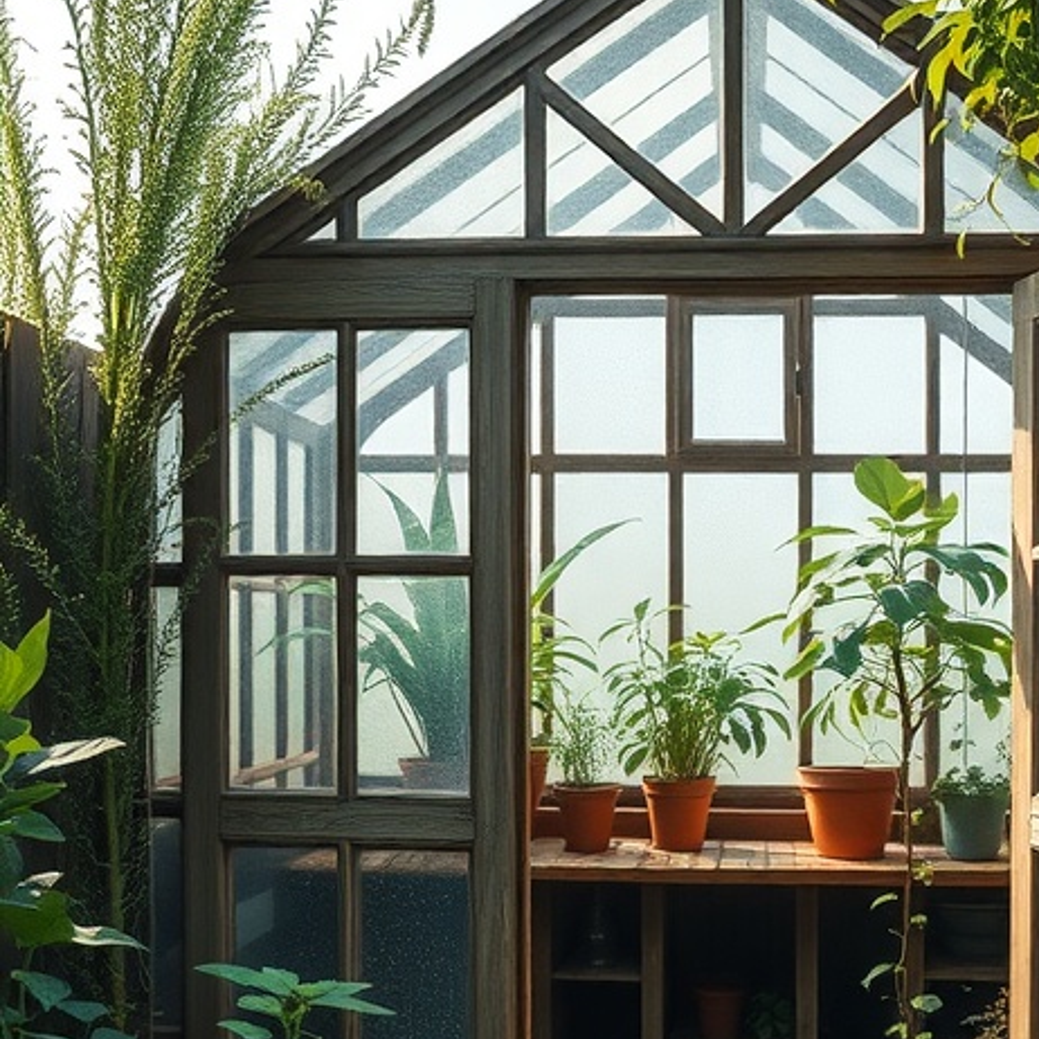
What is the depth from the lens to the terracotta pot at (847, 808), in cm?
508.6
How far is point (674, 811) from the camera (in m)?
5.24
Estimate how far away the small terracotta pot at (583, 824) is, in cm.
521.1
